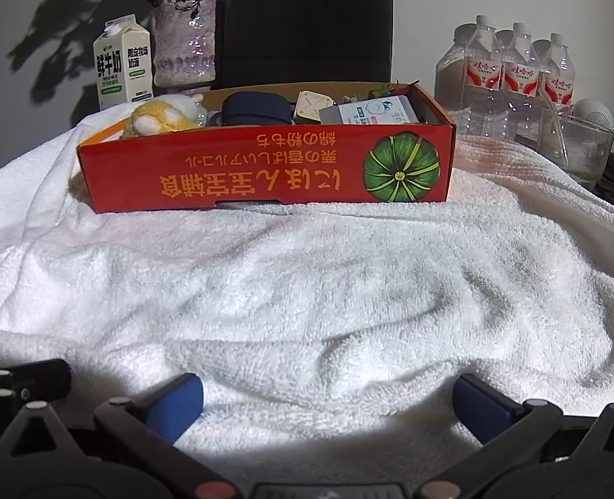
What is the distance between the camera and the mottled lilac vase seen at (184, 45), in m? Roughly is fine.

0.53 m, roughly.

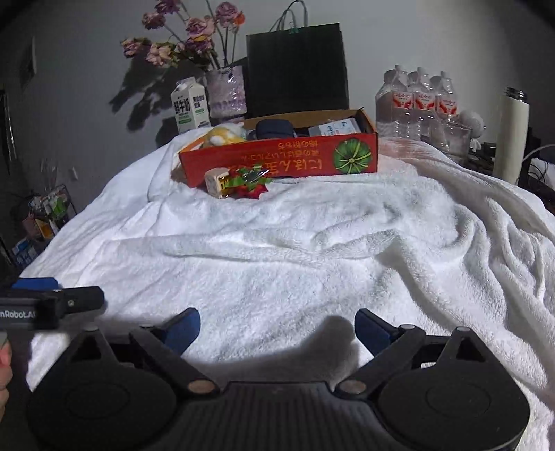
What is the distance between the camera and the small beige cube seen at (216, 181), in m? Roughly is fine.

0.37 m, roughly.

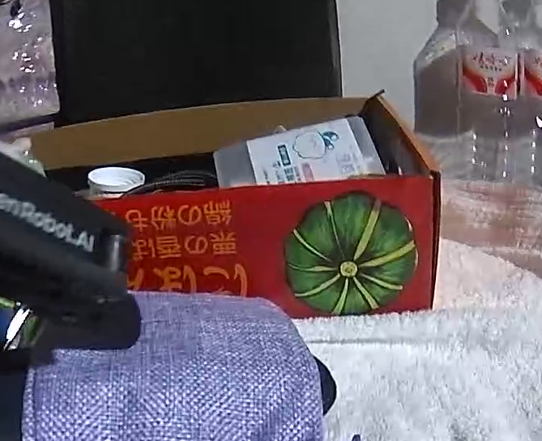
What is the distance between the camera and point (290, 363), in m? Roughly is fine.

0.20 m, roughly.

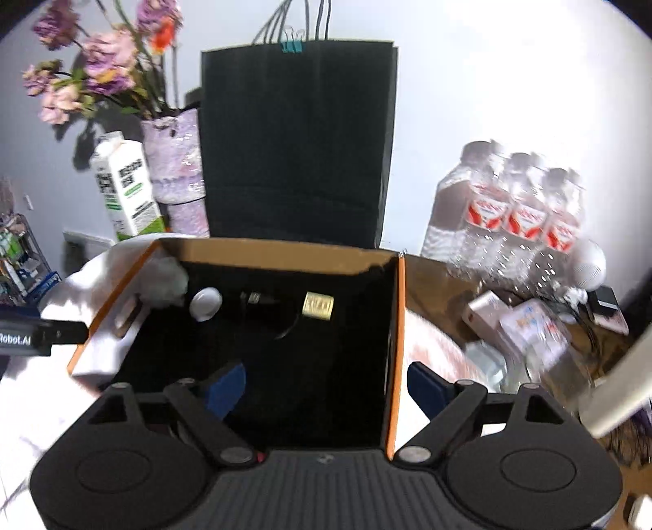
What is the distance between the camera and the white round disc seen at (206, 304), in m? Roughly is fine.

0.35 m, roughly.

